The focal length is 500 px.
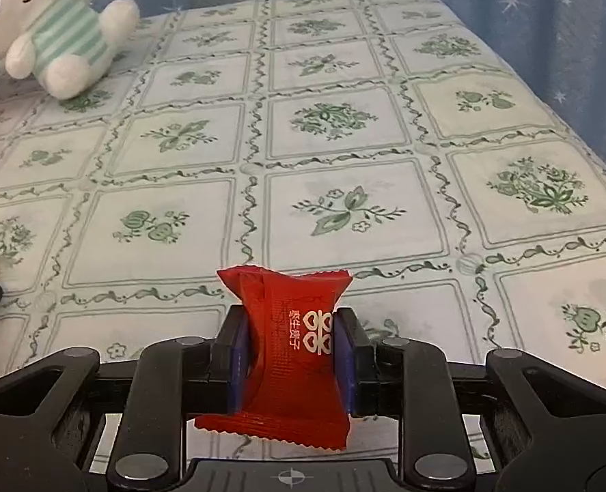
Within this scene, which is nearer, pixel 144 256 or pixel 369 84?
pixel 144 256

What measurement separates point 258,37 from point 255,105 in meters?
0.136

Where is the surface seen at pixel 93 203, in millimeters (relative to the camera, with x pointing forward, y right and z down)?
(284, -124, -23)

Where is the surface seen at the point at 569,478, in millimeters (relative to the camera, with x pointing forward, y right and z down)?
(54, 34, 30)

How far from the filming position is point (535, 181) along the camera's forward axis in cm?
25.6

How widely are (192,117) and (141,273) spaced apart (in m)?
0.144

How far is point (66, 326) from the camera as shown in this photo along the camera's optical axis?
221 millimetres

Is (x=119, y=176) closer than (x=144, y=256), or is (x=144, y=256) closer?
(x=144, y=256)

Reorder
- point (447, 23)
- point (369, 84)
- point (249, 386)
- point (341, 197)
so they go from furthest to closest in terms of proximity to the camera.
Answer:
point (447, 23), point (369, 84), point (341, 197), point (249, 386)

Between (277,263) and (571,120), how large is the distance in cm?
59.2

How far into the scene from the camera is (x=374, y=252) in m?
0.236

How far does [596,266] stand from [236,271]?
0.169m

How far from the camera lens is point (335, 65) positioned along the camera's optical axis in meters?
0.379

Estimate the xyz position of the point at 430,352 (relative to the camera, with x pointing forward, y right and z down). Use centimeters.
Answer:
(9.5, 2.4, 2.1)

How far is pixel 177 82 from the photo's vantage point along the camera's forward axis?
0.386m

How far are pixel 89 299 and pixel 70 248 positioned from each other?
4.2 cm

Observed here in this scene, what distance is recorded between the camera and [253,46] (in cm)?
42.5

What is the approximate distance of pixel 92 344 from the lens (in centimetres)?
21.4

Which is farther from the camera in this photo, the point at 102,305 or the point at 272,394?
the point at 102,305

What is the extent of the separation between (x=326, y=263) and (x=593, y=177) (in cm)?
15.9

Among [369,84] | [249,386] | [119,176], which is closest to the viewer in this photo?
[249,386]

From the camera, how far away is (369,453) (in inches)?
6.18

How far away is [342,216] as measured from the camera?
0.838 ft
